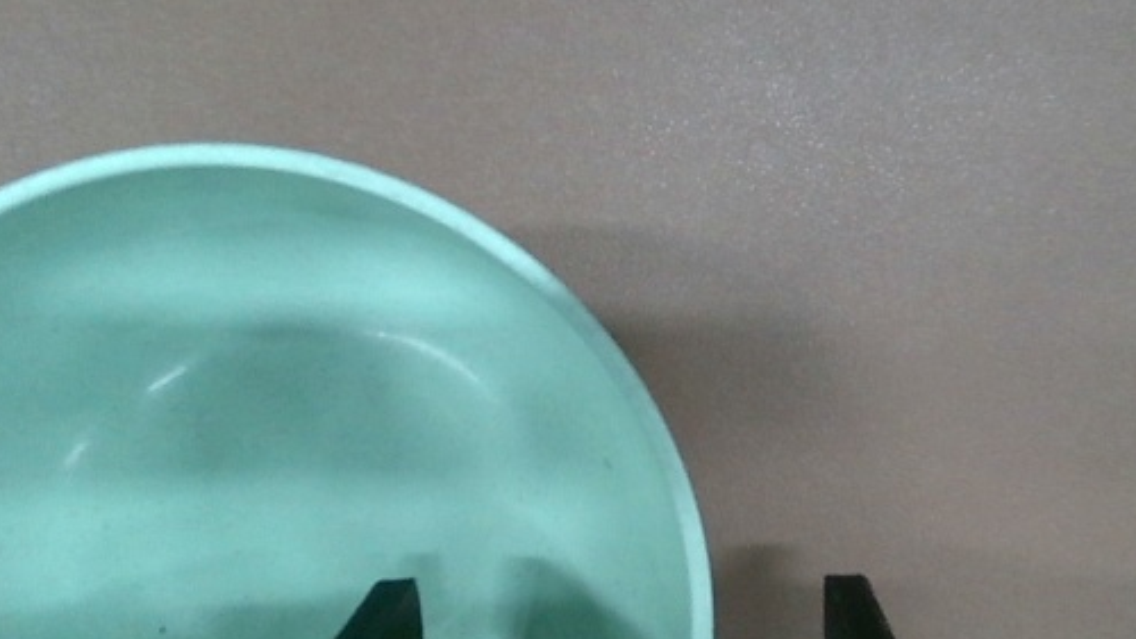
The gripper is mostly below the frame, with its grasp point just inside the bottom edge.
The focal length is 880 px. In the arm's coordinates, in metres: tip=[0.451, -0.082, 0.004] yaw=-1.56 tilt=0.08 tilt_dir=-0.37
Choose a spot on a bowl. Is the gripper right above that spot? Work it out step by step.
Bowl: pixel (291, 469)
Going straight down, the gripper lands at: (622, 610)
Offset right in the picture ≈ -0.059 m
Offset up in the picture ≈ 0.029 m
Picture right, in the arm's axes = (cos(yaw), sin(yaw)) = (cos(-1.56), sin(-1.56)) = (0.011, -1.000)
Picture up, in the arm's axes = (-sin(yaw), cos(yaw)) = (1.000, 0.011)
Move = offset right · picture right + offset up · picture up = -0.059 · (0.011, -1.000) + 0.029 · (1.000, 0.011) = (0.028, 0.059) m
Goal = tip + move = (0.451, -0.082) + (0.028, 0.059) = (0.479, -0.023) m
Length of the move = √(0.028² + 0.059²) = 0.065 m
Lined up (within 0.02 m)? 0.065 ≥ 0.02, so no
